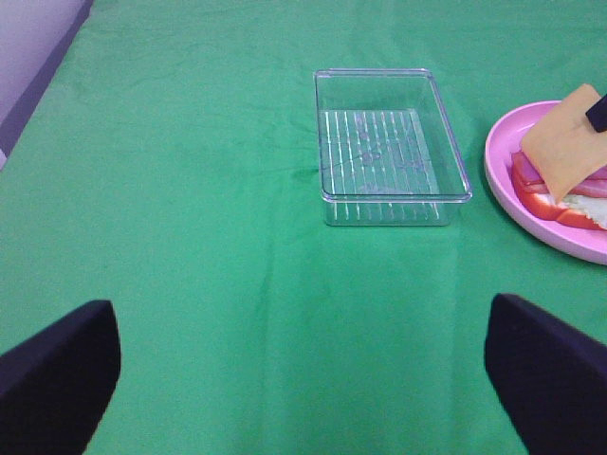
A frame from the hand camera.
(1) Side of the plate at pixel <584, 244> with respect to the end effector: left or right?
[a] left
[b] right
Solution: b
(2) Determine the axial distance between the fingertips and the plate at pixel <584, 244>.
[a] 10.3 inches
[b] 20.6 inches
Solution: a
